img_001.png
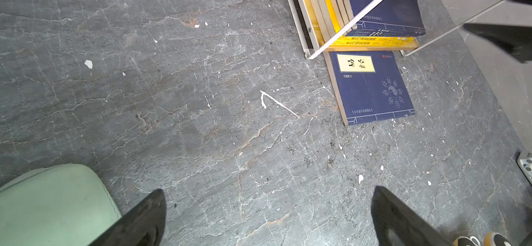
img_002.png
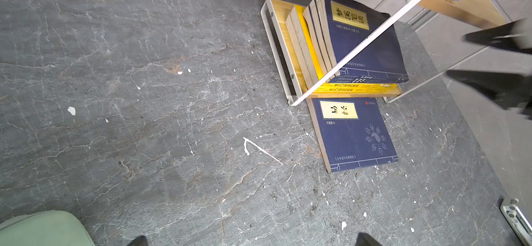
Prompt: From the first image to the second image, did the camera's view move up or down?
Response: up

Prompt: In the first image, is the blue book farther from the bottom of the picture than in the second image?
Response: yes

